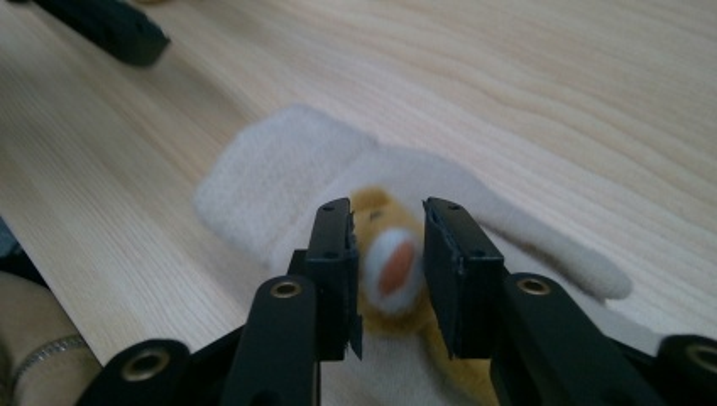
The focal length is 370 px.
The offset in depth of point (98, 56) relative to point (526, 131) is 5.7 cm.
From the lens, the mitten at (288, 185) is about 14.5 cm away.
In this image, the depth of point (278, 159) is roughly 14.9 cm.
